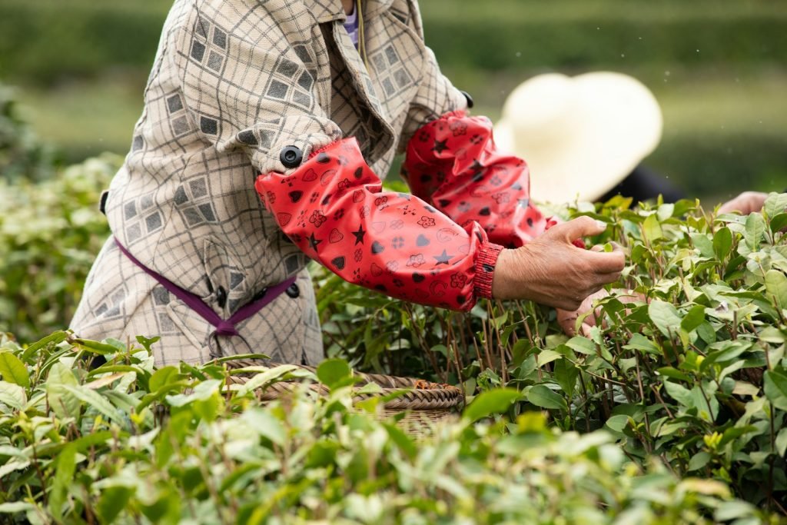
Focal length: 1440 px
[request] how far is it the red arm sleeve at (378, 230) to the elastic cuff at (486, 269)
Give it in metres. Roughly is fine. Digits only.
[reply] 0.14
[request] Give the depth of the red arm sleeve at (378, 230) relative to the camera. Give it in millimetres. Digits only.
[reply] 1698
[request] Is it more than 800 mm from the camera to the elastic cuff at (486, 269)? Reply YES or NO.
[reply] YES.
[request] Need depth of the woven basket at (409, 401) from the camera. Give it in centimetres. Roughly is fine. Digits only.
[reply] 165
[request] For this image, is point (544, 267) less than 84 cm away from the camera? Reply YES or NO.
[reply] NO.
